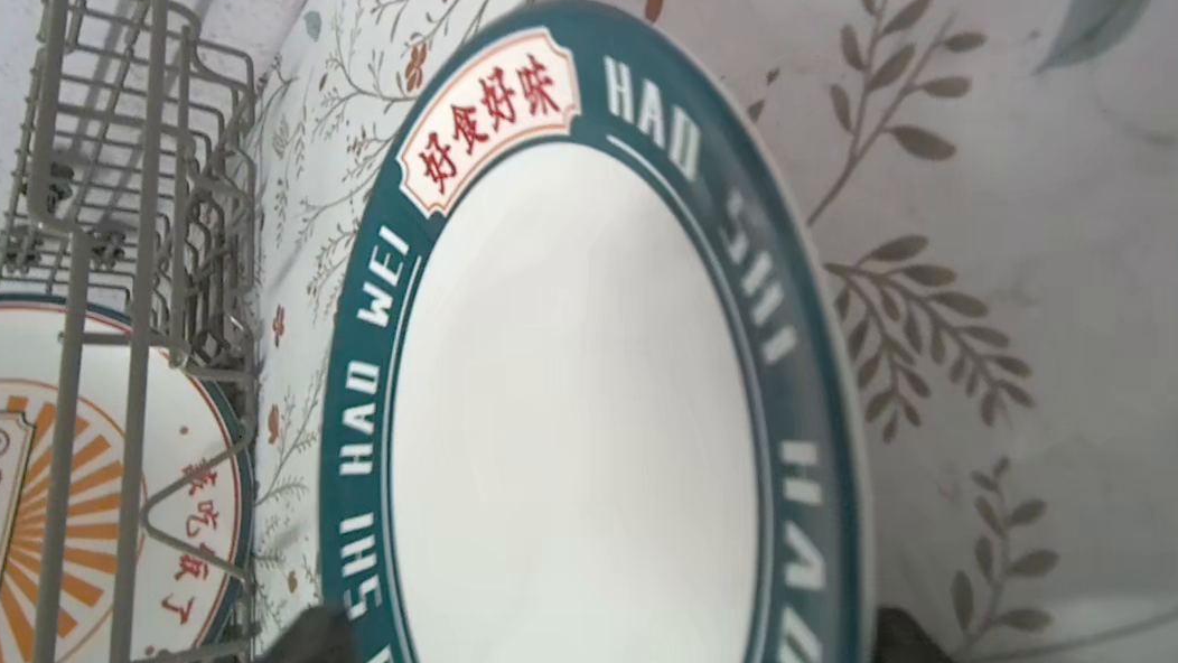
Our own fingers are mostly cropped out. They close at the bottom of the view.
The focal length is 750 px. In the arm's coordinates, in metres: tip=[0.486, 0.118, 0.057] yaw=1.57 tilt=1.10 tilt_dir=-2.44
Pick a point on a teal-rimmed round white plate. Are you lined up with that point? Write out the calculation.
Teal-rimmed round white plate: at (576, 385)
Spot straight below the gripper: (756, 620)
Error right in the image ≈ -0.046 m
Error up in the image ≈ 0.035 m
Image right, in the arm's axes = (cos(yaw), sin(yaw)) = (cos(1.57), sin(1.57)) = (0.001, 1.000)
Image up, in the arm's axes = (-sin(yaw), cos(yaw)) = (-1.000, 0.001)
Move = error right * image right + error up * image up = -0.046 * (0.001, 1.000) + 0.035 * (-1.000, 0.001) = (-0.035, -0.046) m
Target = tip + move = (0.486, 0.118) + (-0.035, -0.046) = (0.451, 0.072) m
Length of the move = sqrt((-0.035)^2 + (-0.046)^2) = 0.058 m
Lined up (within 0.02 m)? 0.058 >= 0.02, so no
